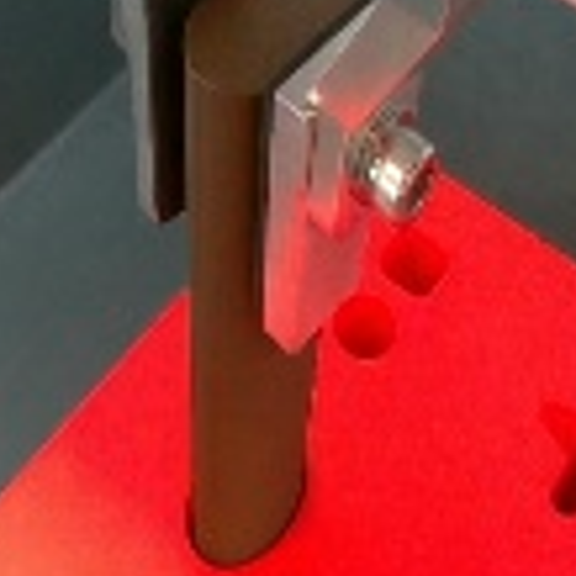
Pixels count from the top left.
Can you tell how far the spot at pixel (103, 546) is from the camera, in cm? 19.5 centimeters.
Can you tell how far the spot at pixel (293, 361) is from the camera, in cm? 15.9 centimeters.
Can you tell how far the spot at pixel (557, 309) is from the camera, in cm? 23.8 centimeters.
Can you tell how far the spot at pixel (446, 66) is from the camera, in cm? 32.7 centimeters.
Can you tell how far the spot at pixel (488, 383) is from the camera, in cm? 22.5 centimeters.
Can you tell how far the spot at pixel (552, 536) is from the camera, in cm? 20.2 centimeters.
